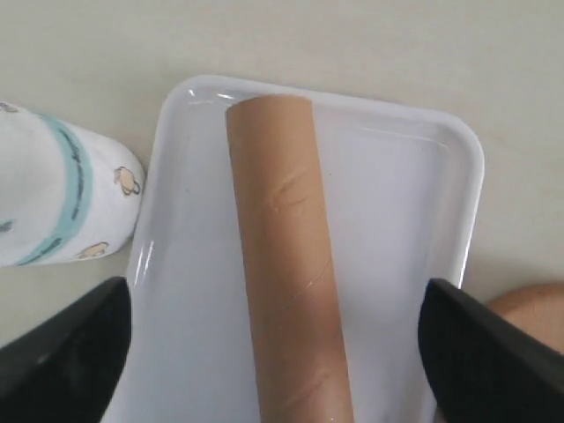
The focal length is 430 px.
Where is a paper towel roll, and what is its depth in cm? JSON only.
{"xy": [71, 182], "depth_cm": 22.0}
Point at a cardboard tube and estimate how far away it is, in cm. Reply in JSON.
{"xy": [298, 345], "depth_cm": 21.0}
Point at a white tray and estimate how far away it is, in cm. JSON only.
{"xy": [402, 166], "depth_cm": 25.6}
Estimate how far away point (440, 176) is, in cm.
25.1
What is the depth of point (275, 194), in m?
0.219
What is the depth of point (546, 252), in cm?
24.2
